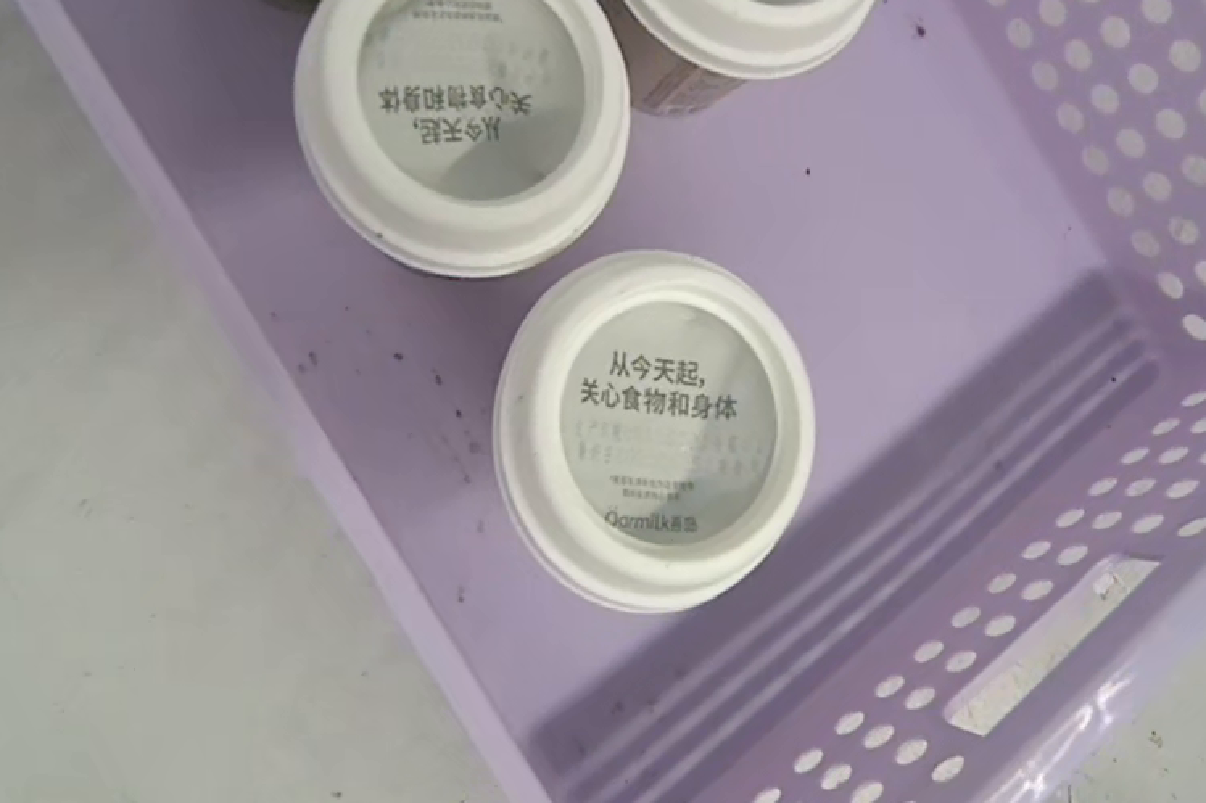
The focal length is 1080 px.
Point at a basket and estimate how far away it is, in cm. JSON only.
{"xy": [1040, 226], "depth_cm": 35.3}
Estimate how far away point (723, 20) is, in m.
0.241
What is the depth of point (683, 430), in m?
0.229
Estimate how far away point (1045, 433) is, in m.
0.343
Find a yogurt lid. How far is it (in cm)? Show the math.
Pixel: (461, 73)
Opposite edges: (295, 100), (628, 100)
Apparent size = 628 - 295 = 333 px
Real size ≈ 6.8 cm
Distance = focal length * real size / apparent size = 1080 * 6.8 / 333 = 22.1 cm
